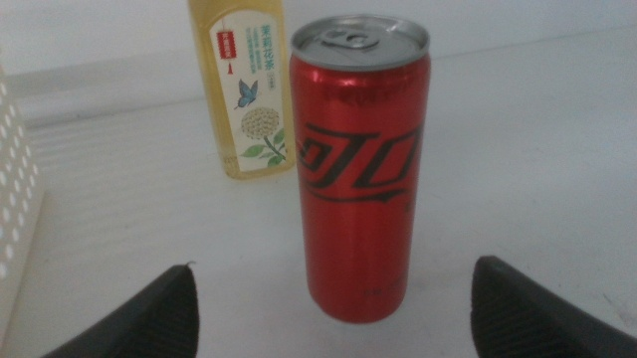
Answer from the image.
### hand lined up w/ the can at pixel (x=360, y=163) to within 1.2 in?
Yep

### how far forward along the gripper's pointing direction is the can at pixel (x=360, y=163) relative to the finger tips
Around 0.067 m

